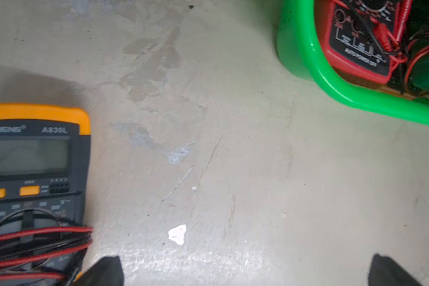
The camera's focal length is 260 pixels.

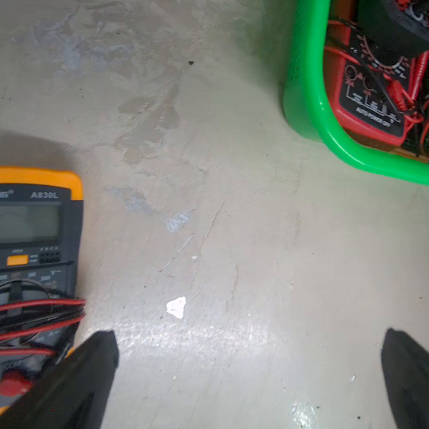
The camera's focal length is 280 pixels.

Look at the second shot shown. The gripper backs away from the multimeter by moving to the right.
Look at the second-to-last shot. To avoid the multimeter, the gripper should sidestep right.
